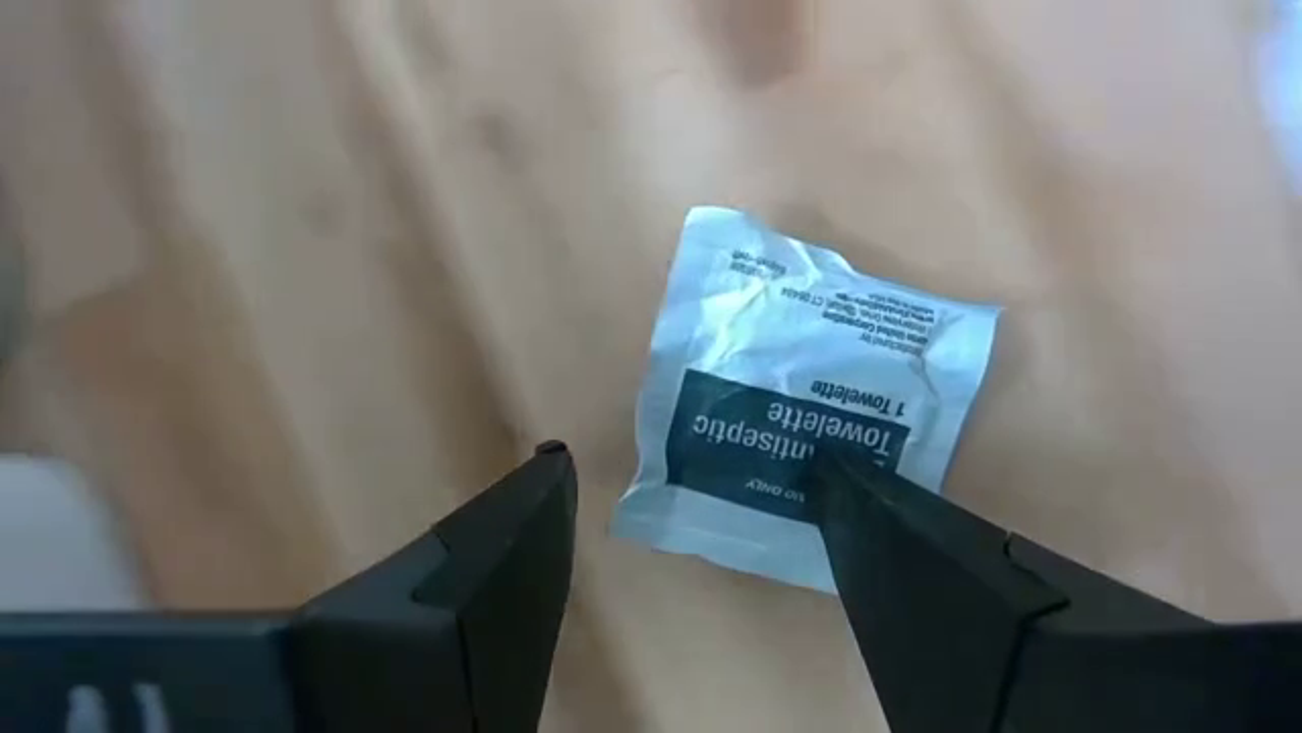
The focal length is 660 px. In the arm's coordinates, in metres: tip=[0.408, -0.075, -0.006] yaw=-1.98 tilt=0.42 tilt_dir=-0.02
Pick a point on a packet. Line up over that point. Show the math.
Packet: pixel (810, 355)
Going straight down, the gripper lands at: (715, 487)
Gap right in the picture ≈ 0.015 m
Gap up in the picture ≈ 0.021 m
Picture right, in the arm's axes = (cos(yaw), sin(yaw)) = (cos(-1.98), sin(-1.98)) = (-0.398, -0.917)
Picture up, in the arm's axes = (-sin(yaw), cos(yaw)) = (0.917, -0.398)
Move = gap right · picture right + gap up · picture up = 0.015 · (-0.398, -0.917) + 0.021 · (0.917, -0.398) = (0.013, -0.022) m
Goal = tip + move = (0.408, -0.075) + (0.013, -0.022) = (0.421, -0.097) m
Length of the move = √(0.013² + (-0.022)²) = 0.026 m
Lined up before moving (within 0.02 m)? 0.026 ≥ 0.02, so no
